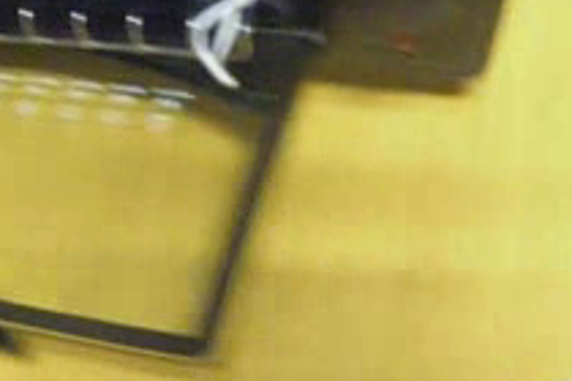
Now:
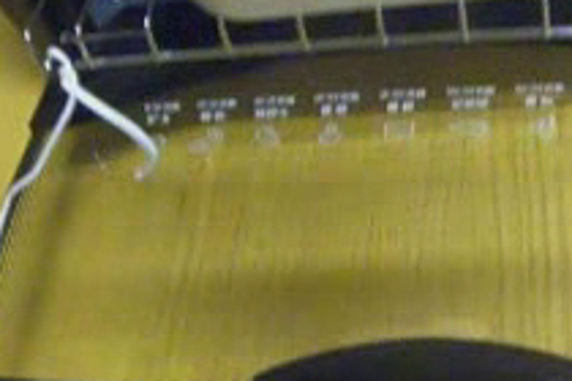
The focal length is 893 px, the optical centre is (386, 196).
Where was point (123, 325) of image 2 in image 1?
out of view
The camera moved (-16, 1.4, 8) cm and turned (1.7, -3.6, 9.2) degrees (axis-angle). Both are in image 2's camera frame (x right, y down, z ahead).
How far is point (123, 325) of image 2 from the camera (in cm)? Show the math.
Same point in image 1: out of view, so can't triangulate
Depth by eye ≈ 26.5 cm
